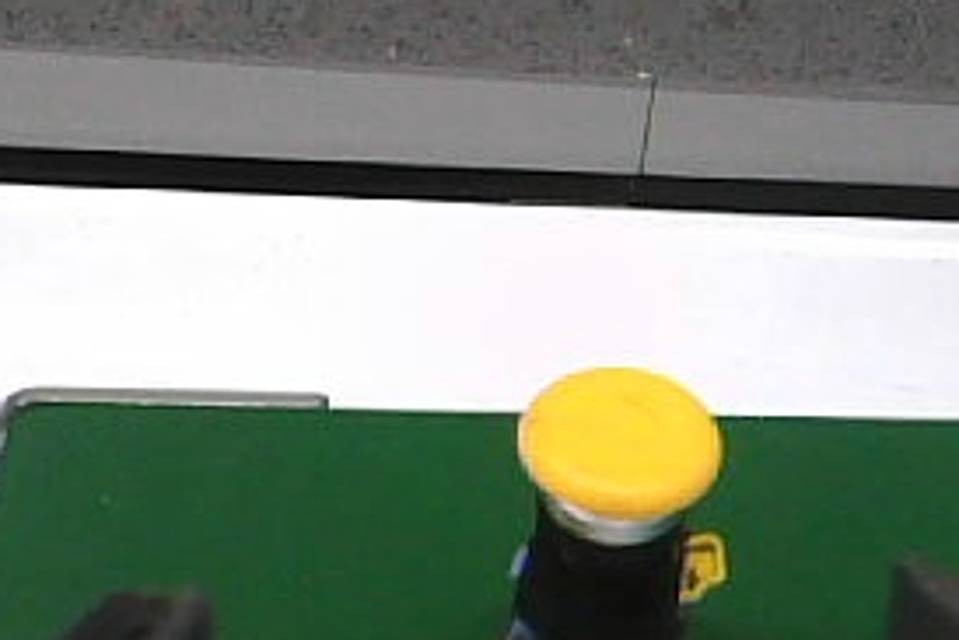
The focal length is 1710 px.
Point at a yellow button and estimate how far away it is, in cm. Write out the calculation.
Location: (621, 442)
Edges: (519, 444), (722, 444)
Size in pixels = 722 - 519 = 203 px
True size ~ 3.8 cm
Depth = focal length * true size / size in pixels = 1710 * 3.8 / 203 = 32.0 cm
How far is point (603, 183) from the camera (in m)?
0.620
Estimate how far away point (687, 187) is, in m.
0.622
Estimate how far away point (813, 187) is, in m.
0.624
